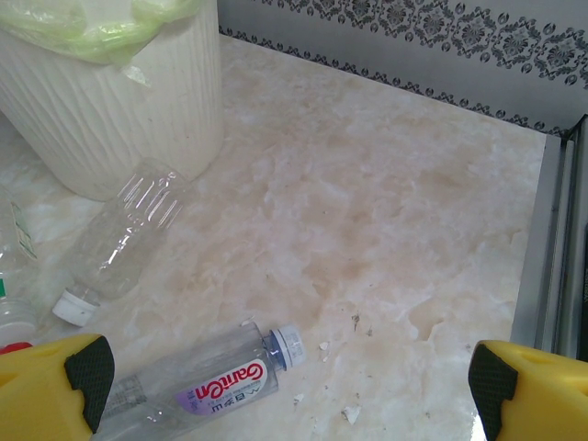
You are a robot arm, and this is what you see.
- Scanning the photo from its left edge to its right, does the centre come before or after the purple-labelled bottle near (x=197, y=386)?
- After
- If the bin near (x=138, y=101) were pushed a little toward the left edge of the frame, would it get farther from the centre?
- Yes
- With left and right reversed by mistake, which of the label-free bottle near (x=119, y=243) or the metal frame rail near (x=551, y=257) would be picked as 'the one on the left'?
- The metal frame rail
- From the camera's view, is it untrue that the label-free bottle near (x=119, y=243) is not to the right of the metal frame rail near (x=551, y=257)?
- No
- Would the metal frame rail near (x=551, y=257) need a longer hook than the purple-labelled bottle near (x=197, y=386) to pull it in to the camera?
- Yes
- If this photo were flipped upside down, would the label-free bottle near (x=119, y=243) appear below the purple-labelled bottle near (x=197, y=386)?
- Yes
